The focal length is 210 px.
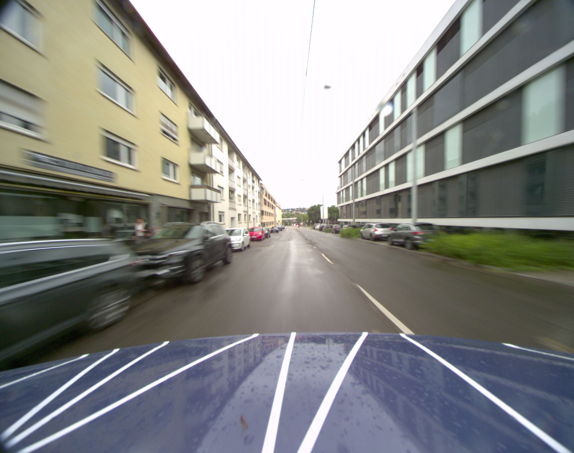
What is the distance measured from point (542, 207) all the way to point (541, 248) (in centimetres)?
409

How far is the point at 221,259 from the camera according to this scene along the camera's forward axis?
8075mm

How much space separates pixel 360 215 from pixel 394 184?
41.6 ft

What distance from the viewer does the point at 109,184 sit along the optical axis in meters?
9.24

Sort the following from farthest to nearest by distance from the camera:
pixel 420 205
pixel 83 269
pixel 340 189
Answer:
pixel 340 189
pixel 420 205
pixel 83 269

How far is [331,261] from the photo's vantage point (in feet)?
30.1

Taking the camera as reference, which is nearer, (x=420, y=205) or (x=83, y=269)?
(x=83, y=269)

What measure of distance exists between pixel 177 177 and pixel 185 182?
1.01 meters

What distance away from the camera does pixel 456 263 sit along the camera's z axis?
27.3 ft

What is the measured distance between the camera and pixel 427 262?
1023cm

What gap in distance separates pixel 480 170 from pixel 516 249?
825cm

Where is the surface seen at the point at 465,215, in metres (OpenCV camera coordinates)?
(12.15, -0.73, 14.01)

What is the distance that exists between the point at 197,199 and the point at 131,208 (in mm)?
4245

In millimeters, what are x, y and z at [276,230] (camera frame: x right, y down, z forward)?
(-2339, 925, 46305)

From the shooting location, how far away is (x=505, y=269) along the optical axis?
21.4ft

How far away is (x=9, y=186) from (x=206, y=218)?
14084mm

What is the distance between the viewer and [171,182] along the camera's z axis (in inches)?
546

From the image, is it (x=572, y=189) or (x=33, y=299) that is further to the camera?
(x=572, y=189)

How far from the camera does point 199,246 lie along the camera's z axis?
665 centimetres

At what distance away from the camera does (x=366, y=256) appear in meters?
10.6

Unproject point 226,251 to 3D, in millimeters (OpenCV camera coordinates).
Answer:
(-2433, 1000, 8685)

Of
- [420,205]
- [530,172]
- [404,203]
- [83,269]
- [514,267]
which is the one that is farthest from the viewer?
[404,203]

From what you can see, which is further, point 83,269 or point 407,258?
point 407,258
